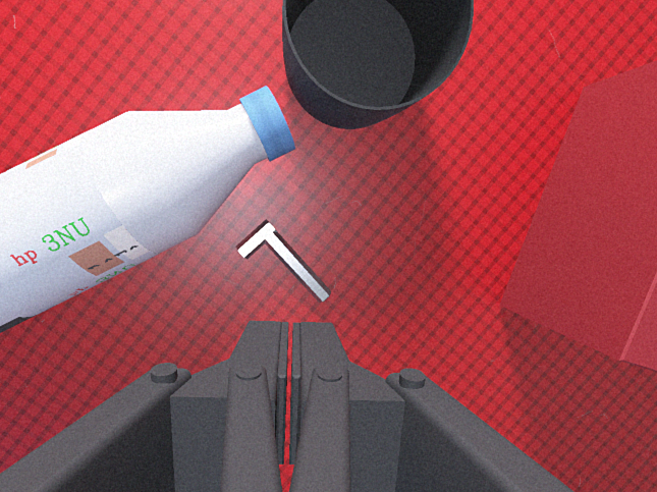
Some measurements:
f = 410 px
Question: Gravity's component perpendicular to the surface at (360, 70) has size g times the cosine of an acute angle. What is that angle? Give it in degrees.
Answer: Around 0 deg

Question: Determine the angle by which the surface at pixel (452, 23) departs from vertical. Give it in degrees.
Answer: Around 1 deg

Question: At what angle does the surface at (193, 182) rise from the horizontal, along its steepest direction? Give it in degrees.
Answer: Around 35 deg

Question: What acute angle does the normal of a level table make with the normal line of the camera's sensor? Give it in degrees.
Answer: Around 10 deg

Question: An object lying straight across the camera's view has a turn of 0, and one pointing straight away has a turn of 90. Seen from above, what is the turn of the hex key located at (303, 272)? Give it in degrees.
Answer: Around 49 deg

